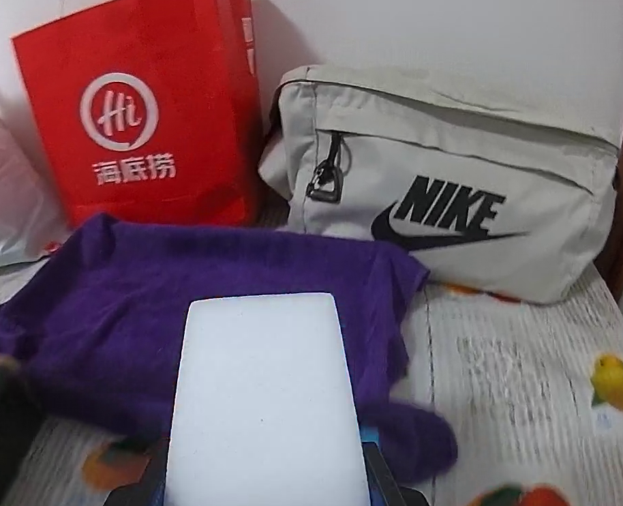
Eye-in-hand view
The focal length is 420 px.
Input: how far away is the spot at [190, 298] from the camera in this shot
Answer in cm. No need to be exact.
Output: Roughly 36 cm
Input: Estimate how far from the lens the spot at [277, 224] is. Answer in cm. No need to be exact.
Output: Roughly 48 cm
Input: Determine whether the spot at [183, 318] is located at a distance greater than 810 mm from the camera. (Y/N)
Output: N
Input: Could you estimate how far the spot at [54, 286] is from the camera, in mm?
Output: Roughly 363 mm
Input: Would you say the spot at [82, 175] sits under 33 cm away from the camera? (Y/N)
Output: N
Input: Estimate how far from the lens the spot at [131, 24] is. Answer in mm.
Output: Roughly 322 mm
